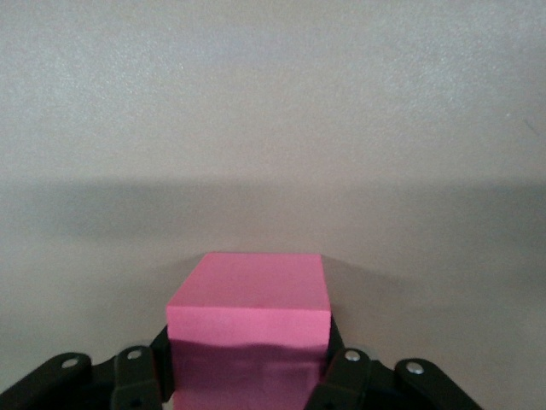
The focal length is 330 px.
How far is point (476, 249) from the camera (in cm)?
16.2
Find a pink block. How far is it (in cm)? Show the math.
Pixel: (249, 313)
Endpoints: (168, 331), (328, 331)
Apparent size = 328 - 168 = 160 px
True size ≈ 5.8 cm
Distance = focal length × true size / apparent size = 330 × 5.8 / 160 = 12.0 cm
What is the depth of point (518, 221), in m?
0.158
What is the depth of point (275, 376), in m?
0.121
